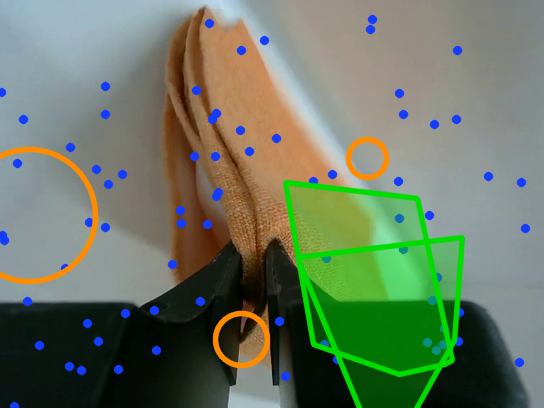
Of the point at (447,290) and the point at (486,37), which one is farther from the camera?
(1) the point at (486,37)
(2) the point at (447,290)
2
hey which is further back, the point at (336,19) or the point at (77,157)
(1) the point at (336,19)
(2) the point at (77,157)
1
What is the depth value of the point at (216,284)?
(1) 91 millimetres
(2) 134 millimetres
1
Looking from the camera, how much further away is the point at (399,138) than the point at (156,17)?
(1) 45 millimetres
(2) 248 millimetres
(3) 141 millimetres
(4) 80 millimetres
2
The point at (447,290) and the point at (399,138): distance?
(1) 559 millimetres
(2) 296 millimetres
1
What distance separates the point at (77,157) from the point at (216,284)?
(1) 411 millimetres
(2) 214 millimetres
2
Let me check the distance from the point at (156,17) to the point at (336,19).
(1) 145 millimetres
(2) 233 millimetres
2
